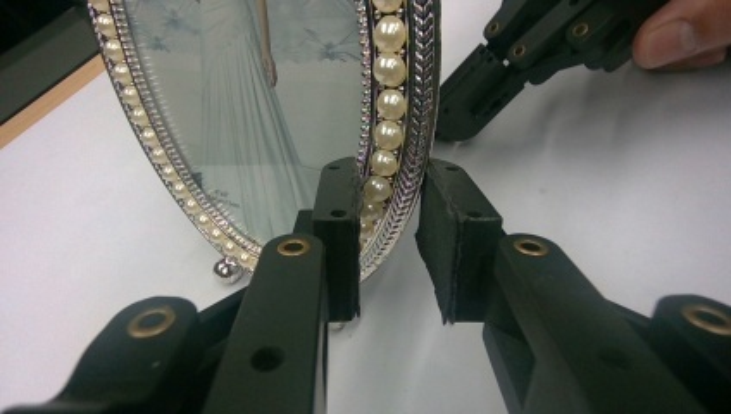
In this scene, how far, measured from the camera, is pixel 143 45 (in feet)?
0.445

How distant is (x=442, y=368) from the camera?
0.131 m

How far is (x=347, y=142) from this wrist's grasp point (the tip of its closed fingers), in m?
0.025

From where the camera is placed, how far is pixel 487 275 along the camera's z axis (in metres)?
0.084

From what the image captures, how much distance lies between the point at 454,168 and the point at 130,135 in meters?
0.257

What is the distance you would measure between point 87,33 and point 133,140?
1.706 m

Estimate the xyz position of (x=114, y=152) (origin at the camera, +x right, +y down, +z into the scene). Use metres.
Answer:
(-0.175, -0.038, 0.258)

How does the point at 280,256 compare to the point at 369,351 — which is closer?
the point at 280,256

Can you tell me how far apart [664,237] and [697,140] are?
2.28 inches

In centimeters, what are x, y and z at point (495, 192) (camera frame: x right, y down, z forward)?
(5.9, -0.7, 17.1)

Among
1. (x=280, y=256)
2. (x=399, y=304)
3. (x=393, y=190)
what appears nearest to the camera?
(x=280, y=256)

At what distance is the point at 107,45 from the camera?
0.135 meters

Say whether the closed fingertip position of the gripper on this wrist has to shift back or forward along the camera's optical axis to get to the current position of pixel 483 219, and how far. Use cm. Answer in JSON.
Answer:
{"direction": "back", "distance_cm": 2.9}

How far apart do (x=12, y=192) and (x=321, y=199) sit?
0.282 m

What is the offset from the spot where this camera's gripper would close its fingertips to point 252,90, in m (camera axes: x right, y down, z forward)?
(-0.045, -0.037, 0.026)

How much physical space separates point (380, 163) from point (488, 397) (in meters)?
0.086

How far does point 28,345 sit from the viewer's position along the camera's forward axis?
17.2 centimetres

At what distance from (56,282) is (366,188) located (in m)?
0.190

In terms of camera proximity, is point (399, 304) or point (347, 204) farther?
point (399, 304)

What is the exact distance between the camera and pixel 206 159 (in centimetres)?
16.1

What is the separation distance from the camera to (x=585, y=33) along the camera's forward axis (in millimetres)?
132

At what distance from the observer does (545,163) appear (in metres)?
0.176

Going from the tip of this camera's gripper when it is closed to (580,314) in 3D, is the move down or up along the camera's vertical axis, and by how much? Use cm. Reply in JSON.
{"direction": "down", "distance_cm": 2.2}

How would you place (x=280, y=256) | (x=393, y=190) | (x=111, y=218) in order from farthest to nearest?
1. (x=111, y=218)
2. (x=393, y=190)
3. (x=280, y=256)

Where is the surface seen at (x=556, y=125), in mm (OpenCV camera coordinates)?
(97, -42, 189)

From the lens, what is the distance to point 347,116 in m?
0.118

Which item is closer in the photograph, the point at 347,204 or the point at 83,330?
the point at 347,204
